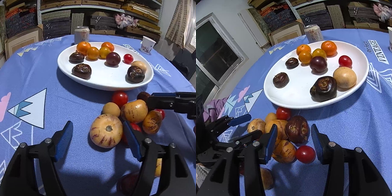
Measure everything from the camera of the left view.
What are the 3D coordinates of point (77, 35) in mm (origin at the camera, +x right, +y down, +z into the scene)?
(-81, -252, 307)

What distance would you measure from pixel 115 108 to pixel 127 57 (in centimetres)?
19.4

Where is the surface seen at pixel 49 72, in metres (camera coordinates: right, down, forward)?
(-0.129, -0.068, 0.218)

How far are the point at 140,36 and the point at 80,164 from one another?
65.21 inches

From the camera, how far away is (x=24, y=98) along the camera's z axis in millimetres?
159

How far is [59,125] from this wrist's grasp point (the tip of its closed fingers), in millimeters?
63

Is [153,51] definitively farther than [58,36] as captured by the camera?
No

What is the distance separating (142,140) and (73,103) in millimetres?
130

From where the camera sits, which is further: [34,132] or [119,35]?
[119,35]

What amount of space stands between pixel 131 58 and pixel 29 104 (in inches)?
11.68

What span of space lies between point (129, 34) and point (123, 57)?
124.8cm

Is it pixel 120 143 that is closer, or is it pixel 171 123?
pixel 120 143

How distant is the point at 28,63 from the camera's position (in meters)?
0.248

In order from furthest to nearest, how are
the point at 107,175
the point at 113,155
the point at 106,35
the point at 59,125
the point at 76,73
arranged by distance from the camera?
the point at 106,35, the point at 76,73, the point at 59,125, the point at 113,155, the point at 107,175

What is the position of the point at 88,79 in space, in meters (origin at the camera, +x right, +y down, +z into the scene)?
(-0.021, -0.039, 0.195)

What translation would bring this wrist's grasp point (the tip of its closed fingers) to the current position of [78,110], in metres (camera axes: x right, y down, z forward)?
(-0.033, -0.014, 0.027)

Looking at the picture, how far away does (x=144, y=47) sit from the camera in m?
0.380

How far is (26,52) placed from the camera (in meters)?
0.312

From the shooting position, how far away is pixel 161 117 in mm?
123

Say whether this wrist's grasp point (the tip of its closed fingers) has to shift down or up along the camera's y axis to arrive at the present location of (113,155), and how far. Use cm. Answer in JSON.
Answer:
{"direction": "down", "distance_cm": 4.6}

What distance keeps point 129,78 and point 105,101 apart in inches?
3.12

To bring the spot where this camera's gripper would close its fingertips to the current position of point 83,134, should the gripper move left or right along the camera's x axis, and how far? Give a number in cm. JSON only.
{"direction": "left", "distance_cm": 2.2}

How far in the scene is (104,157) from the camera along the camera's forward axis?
0.112 meters

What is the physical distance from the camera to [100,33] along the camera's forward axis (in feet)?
3.607

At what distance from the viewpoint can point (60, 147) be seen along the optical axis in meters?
0.072

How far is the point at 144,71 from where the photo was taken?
0.701 ft

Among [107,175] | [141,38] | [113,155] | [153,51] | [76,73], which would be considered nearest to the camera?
[107,175]
